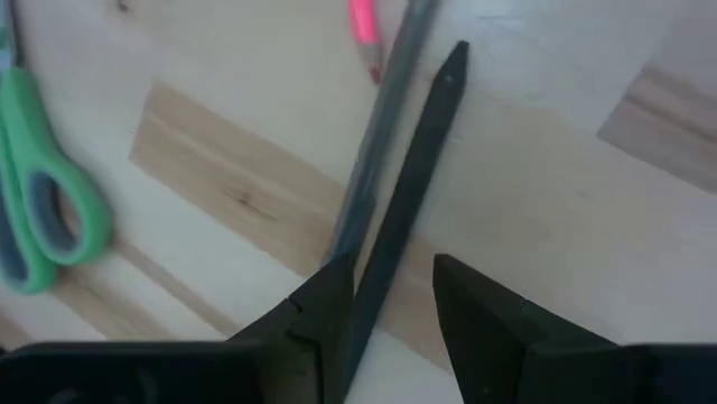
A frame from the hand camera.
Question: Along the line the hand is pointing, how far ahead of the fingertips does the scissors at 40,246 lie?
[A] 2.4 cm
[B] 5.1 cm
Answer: B

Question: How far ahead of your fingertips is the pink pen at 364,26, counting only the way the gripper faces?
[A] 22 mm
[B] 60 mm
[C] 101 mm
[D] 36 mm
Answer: D

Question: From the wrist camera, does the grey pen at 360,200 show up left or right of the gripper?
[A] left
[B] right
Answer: A

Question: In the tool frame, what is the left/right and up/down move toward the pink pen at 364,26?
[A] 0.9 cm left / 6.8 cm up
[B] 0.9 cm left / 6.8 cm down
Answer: A

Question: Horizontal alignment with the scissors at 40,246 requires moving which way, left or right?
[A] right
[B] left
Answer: B

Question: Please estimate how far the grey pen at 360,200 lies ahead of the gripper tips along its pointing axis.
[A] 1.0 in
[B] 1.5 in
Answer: A

